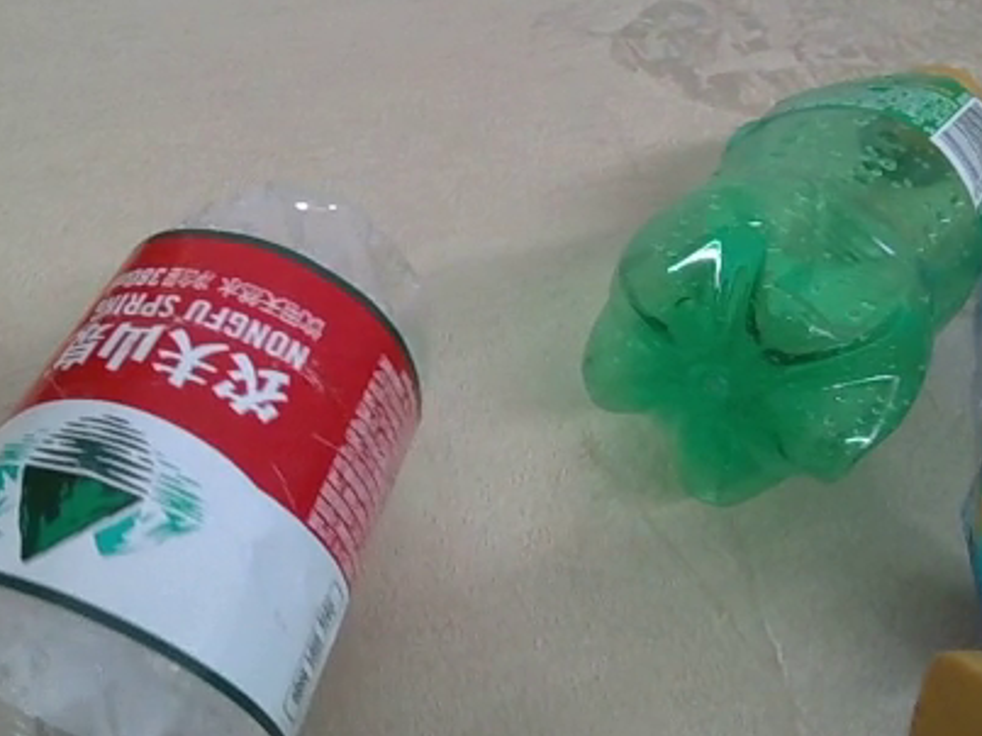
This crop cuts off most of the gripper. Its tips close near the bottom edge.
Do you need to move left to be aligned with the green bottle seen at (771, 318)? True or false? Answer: false
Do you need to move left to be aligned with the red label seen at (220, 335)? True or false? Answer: true
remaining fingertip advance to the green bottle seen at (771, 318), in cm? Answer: 7.9 cm
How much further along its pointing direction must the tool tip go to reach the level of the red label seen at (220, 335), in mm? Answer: 53 mm
